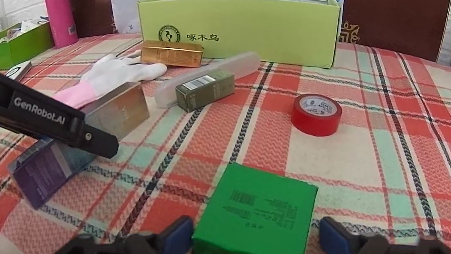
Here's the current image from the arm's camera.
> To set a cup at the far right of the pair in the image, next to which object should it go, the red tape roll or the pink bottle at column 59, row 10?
The red tape roll
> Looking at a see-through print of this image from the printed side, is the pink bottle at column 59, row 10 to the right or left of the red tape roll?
Left
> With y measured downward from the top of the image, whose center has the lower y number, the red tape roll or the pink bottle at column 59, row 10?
The pink bottle
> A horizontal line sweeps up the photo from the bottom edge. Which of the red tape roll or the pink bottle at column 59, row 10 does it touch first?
The red tape roll
